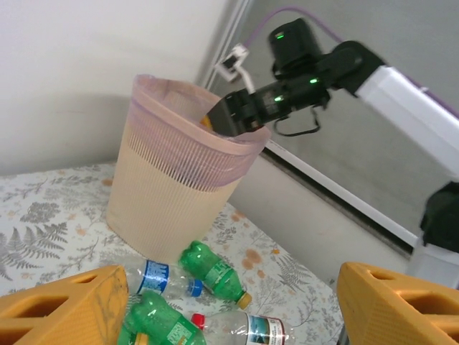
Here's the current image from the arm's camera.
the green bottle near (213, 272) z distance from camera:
54 cm
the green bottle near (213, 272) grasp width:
6 cm
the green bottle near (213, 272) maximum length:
14 cm
